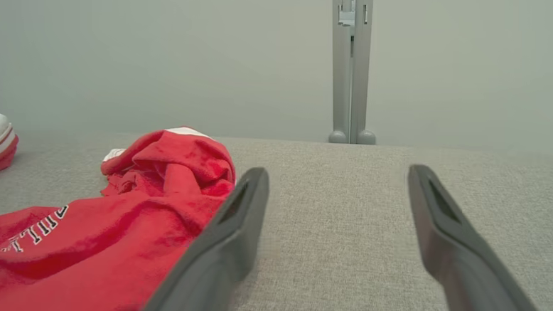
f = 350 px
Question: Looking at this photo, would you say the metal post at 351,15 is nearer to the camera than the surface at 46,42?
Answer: yep

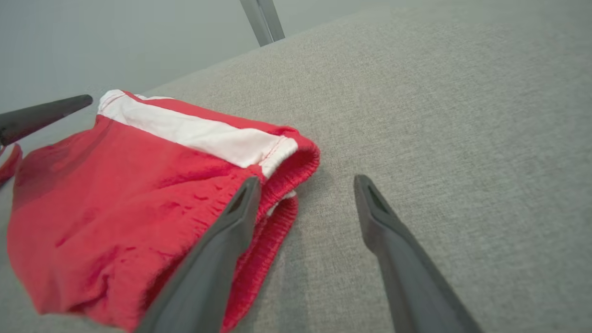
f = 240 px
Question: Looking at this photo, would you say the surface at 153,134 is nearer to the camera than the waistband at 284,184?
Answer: nope

